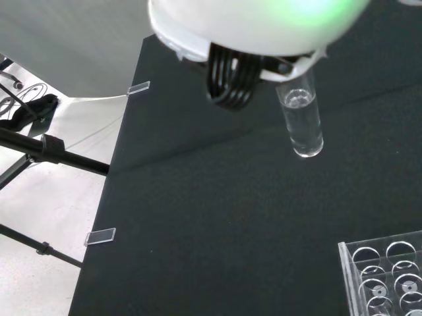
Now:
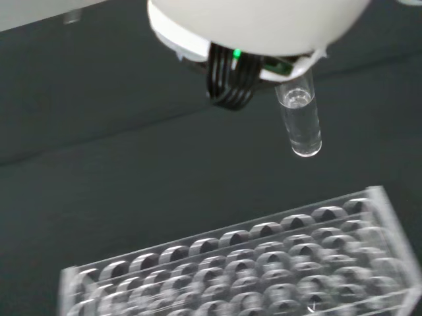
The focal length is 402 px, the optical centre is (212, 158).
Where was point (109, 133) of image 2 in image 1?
[325, 111]
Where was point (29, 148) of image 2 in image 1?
[242, 128]
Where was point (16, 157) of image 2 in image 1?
[230, 137]
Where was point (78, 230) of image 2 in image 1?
[308, 208]
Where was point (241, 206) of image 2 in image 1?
out of view
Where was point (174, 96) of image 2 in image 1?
[397, 67]
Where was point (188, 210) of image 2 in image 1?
out of view
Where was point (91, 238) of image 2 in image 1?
[325, 218]
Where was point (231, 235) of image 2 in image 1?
out of view
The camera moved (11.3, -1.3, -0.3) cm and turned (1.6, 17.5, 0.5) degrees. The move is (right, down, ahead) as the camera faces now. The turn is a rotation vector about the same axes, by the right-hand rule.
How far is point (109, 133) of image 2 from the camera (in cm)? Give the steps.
Match in image 1: (325, 111)
Lens distortion: small
Without the rotation = (325, 111) rotated by (-1.6, -17.5, -0.5) degrees = (199, 124)
Disparity in x = 199 - 109 = 90 px
Pixels from centre = 199 - 212 = -13 px
Depth = (focal length × move right - pixels from centre × move ahead) / disparity = (402 × 11.3 - (-13) × (-0.3)) / 90 = (4542.6 - 3.9) / 90 = 4538.7 / 90 = 50.4 cm
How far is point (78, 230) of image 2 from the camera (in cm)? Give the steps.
Match in image 1: (308, 208)
Lens distortion: small
Without the rotation = (308, 208) rotated by (-1.6, -17.5, -0.5) degrees = (184, 218)
Disparity in x = 184 - 78 = 106 px
Pixels from centre = 184 - 212 = -28 px
Depth = (focal length × move right - pixels from centre × move ahead) / disparity = (402 × 11.3 - (-28) × (-0.3)) / 106 = (4542.6 - 8.4) / 106 = 4534.2 / 106 = 42.8 cm
